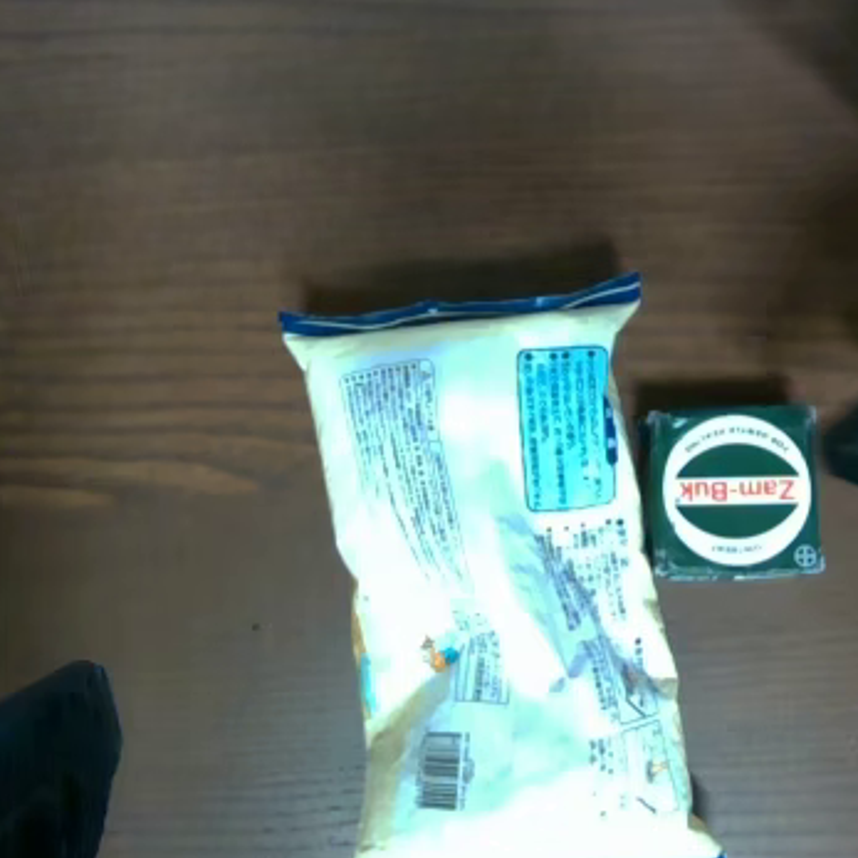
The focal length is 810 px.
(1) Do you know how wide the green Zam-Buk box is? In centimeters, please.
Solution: About 6.1 cm across.
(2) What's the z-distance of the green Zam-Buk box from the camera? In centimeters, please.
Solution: 29.8 cm.
